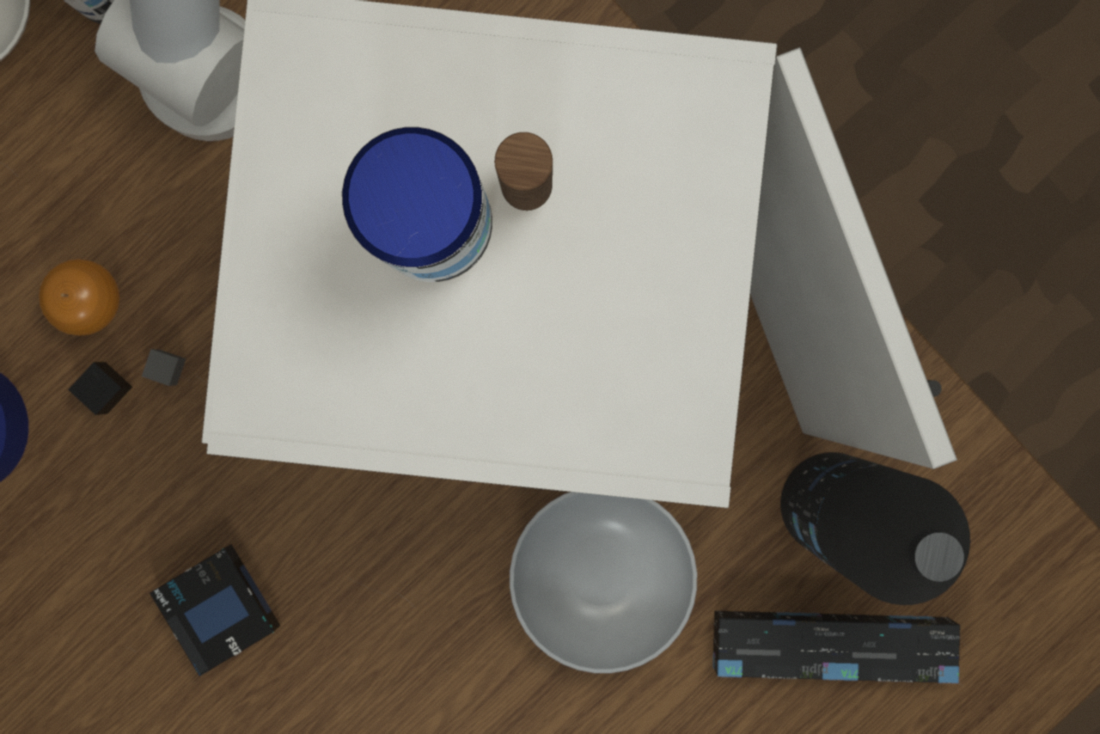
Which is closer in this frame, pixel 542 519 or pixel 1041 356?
pixel 542 519

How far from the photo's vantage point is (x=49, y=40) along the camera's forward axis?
1129 millimetres

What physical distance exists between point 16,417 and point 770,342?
0.63m

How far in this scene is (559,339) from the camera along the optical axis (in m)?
0.74

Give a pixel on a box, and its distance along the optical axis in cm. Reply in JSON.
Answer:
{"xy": [215, 609], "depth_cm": 110.2}

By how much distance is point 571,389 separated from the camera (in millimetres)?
743

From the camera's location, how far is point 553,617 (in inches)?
43.85

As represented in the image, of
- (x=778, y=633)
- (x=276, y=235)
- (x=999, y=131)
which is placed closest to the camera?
(x=276, y=235)

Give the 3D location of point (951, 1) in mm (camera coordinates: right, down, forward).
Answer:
(577, -525, 1914)

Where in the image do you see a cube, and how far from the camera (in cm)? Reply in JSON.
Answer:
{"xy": [163, 367], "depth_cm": 110.5}

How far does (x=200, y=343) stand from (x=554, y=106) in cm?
50.5

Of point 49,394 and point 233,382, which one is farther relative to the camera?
point 49,394

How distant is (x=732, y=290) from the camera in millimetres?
743

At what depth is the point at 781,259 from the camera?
3.088ft

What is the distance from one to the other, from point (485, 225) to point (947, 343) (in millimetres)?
1382

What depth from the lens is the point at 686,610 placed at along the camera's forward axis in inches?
42.50

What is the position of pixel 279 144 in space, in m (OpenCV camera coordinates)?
(-0.151, -0.124, 0.743)

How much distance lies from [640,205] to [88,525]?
0.63 m

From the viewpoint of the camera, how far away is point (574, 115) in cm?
74.3
